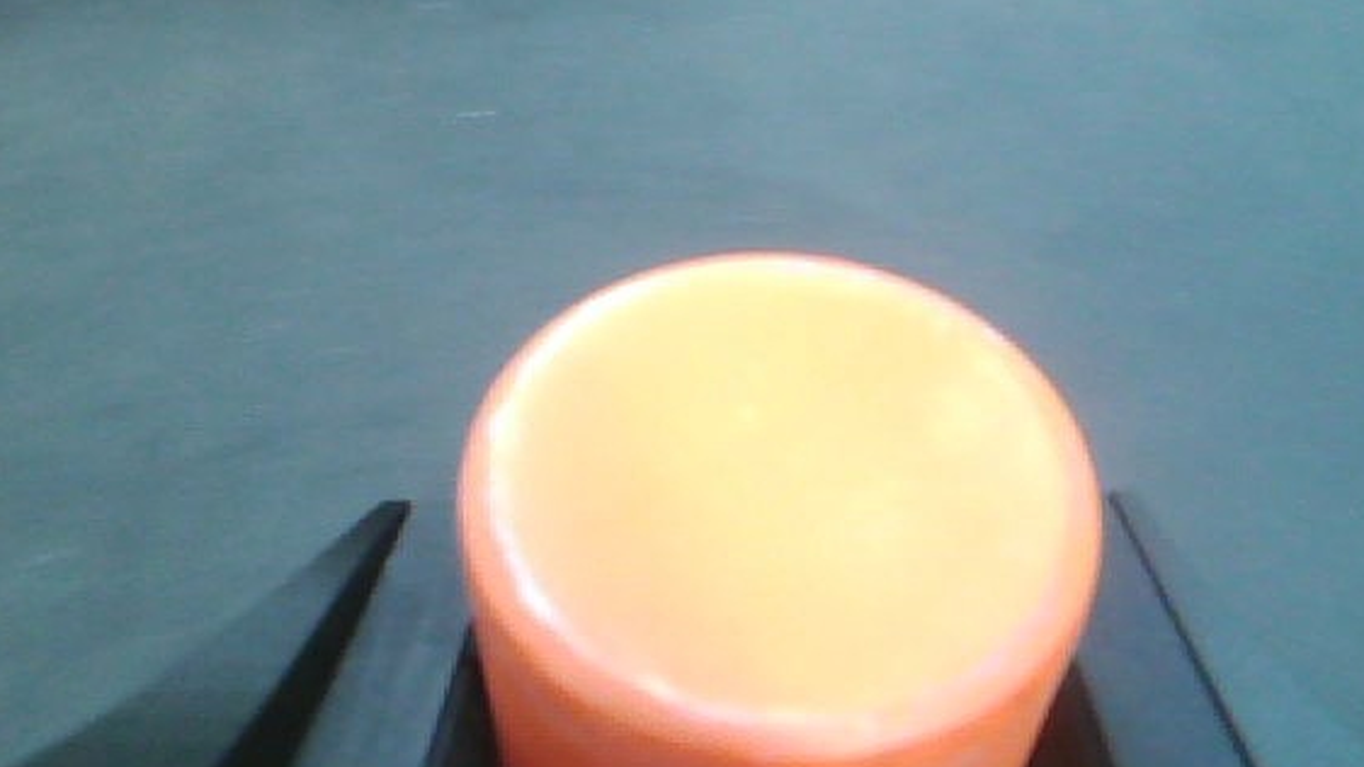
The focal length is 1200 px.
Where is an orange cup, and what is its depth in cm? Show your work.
Pixel: (780, 527)
Endpoints: (464, 560), (1100, 560)
Size in pixels = 1100 - 464 = 636 px
Actual size ≈ 4.5 cm
Distance = focal length × actual size / size in pixels = 1200 × 4.5 / 636 = 8.5 cm
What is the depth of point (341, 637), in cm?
9.3
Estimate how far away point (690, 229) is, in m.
0.620
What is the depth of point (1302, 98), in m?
0.722
